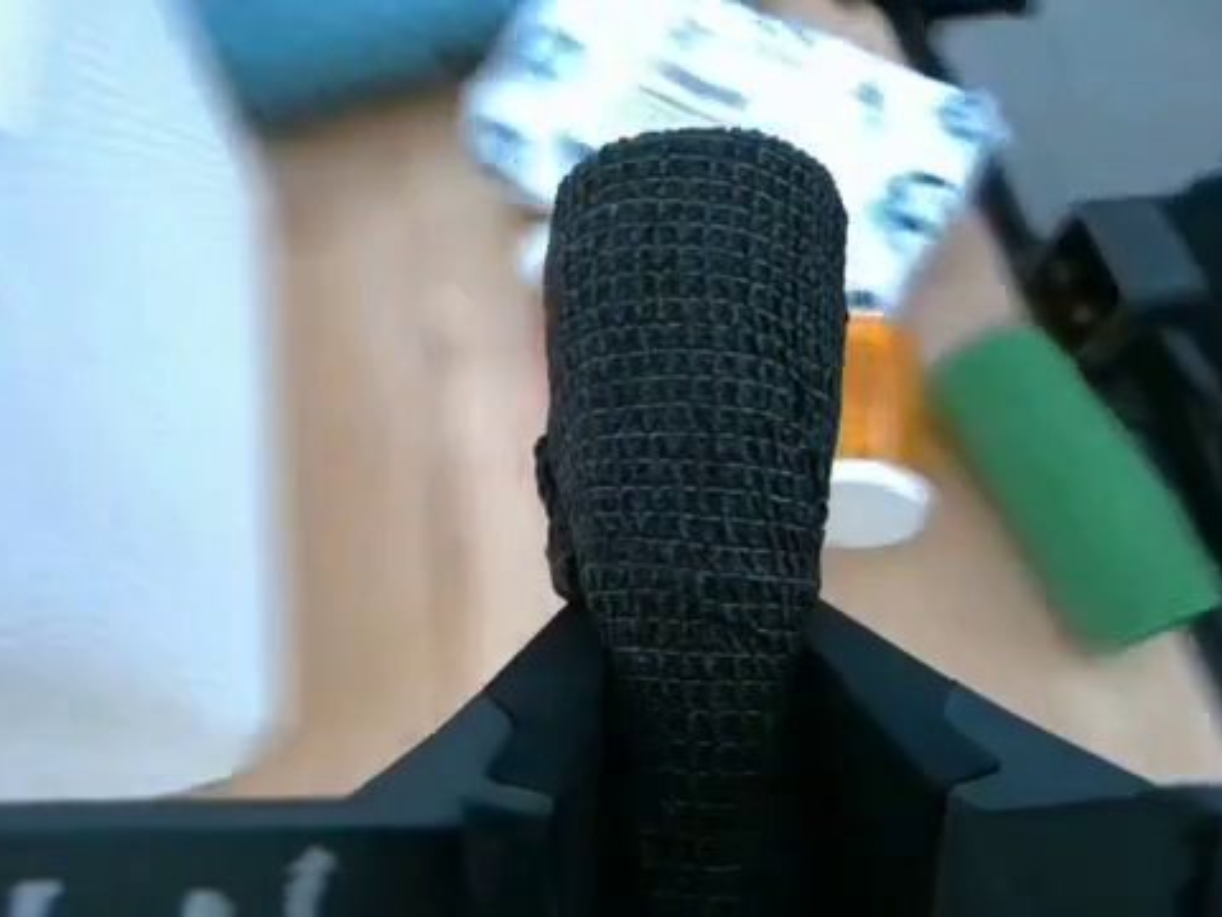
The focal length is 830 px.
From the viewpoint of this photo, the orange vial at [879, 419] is 28 cm away.
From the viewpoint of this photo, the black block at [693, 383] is 9 cm away.
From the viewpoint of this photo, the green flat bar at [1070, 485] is 26 cm away.
